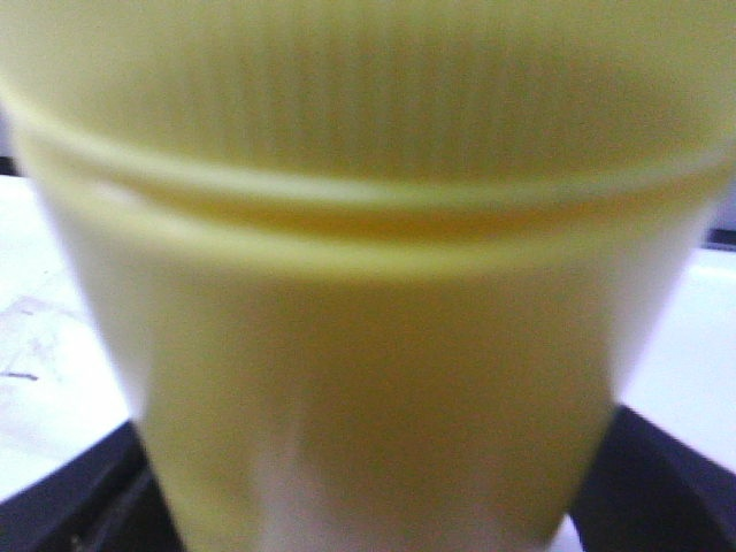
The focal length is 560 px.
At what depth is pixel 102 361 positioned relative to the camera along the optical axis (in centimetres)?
21.8

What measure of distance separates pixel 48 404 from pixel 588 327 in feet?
0.61

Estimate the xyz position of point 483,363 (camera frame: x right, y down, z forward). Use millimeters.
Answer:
(31, 26, 146)

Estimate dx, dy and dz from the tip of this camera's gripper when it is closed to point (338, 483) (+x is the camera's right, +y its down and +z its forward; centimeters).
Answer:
(-0.9, 1.6, 0.6)

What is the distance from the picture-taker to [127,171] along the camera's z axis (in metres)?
0.23

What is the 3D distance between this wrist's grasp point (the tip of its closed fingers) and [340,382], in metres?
0.03

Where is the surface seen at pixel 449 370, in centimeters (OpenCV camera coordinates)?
(2.1, 2.7, 14.3)

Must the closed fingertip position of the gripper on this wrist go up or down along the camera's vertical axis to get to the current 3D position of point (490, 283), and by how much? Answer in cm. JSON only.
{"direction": "up", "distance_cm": 2.6}

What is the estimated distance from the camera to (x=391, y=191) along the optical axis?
200 mm

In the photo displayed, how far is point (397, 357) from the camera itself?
0.15 metres

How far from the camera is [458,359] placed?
0.15m

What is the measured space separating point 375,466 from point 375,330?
0.04m

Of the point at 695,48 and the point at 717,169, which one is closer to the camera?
the point at 695,48

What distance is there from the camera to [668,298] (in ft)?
0.78

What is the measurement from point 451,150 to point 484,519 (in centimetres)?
12.0

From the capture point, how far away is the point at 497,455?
131 millimetres

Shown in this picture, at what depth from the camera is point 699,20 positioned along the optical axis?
19.5 cm

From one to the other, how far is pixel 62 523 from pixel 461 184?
6.29 inches

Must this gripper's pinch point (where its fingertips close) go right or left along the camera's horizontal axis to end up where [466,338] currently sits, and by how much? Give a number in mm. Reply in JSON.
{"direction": "right", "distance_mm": 24}

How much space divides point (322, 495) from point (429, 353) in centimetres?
4.5

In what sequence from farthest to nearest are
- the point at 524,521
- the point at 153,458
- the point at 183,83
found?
1. the point at 183,83
2. the point at 524,521
3. the point at 153,458

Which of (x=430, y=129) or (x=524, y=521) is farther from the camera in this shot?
(x=430, y=129)

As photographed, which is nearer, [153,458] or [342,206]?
[153,458]

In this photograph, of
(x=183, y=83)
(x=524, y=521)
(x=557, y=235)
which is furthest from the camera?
(x=183, y=83)

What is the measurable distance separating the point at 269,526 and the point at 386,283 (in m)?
0.08

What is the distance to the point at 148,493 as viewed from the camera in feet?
0.29

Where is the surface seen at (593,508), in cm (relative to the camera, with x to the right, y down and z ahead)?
(3.8, 4.1, 9.5)
